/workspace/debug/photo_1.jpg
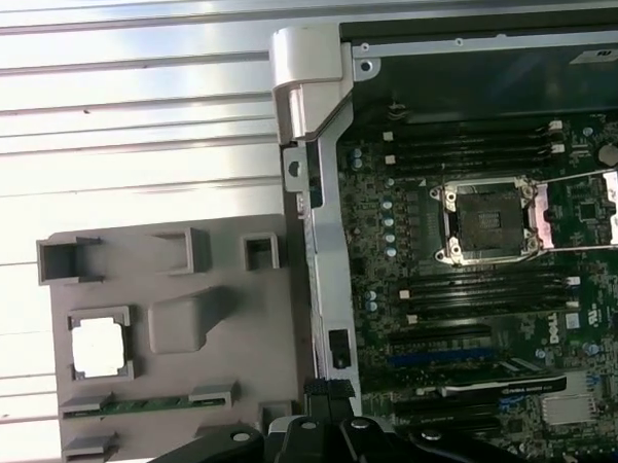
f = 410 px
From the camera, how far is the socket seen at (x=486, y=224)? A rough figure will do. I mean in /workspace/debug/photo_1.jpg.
Around 36 cm.
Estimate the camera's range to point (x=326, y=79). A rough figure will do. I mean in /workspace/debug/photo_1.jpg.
Around 21 cm.
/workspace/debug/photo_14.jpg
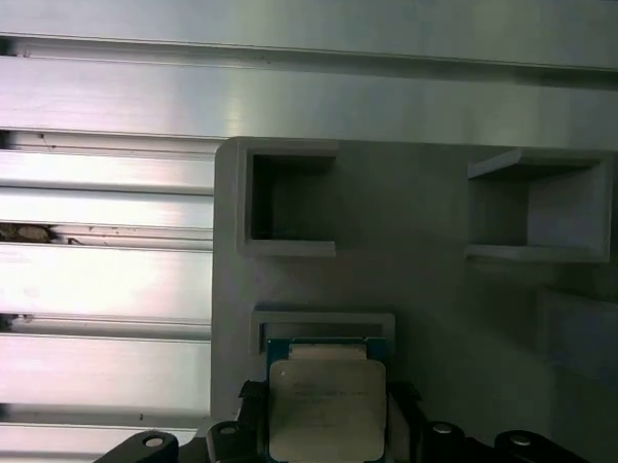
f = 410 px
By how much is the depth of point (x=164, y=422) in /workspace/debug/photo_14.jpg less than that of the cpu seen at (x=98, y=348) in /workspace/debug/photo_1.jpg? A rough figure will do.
17 cm.
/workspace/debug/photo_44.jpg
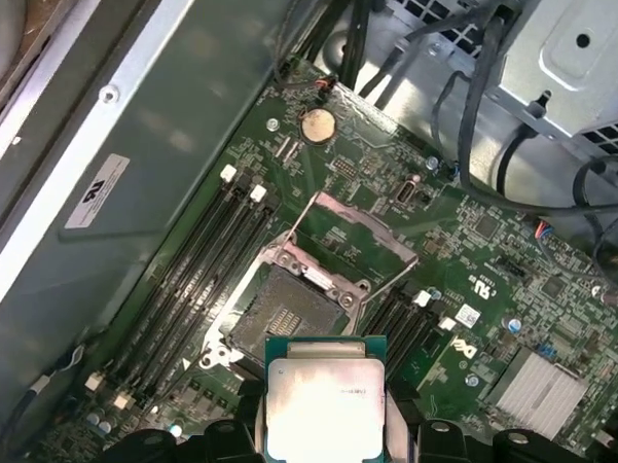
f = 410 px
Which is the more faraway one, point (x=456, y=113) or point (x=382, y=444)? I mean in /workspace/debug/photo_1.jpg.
Point (x=456, y=113).
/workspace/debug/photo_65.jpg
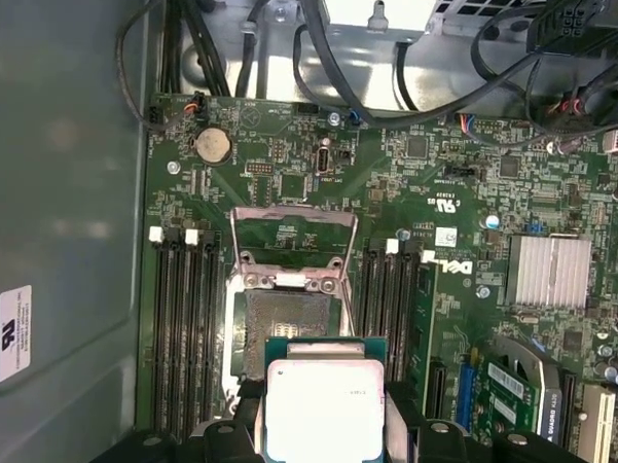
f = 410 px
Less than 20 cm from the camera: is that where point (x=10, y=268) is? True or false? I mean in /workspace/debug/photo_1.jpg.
False.
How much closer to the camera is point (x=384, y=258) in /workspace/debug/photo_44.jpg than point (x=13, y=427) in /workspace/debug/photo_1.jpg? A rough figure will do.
10 cm.
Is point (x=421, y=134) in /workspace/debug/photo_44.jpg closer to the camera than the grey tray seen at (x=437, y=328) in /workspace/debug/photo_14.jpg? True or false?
False.
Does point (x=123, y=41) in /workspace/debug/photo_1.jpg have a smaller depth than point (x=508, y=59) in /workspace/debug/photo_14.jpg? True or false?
False.
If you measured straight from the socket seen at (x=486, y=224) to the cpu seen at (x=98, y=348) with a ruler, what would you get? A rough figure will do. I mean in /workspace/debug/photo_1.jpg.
Around 36 cm.
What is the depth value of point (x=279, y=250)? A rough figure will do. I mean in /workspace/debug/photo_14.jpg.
Around 13 cm.
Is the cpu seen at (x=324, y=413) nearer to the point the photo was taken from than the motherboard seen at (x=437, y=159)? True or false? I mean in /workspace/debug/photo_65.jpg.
True.
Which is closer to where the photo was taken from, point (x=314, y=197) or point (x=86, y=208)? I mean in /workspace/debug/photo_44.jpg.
Point (x=86, y=208).
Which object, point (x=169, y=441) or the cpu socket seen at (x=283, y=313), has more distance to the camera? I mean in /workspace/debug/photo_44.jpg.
The cpu socket seen at (x=283, y=313).
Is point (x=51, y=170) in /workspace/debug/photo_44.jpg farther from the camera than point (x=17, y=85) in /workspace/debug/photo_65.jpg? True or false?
False.
